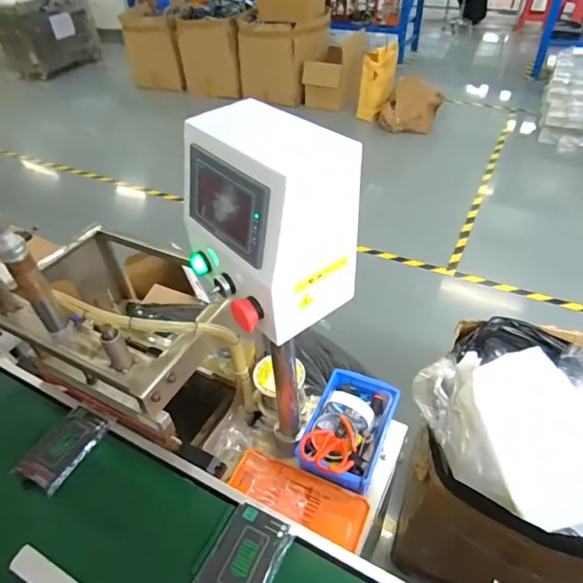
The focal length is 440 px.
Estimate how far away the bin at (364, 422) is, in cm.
81.2
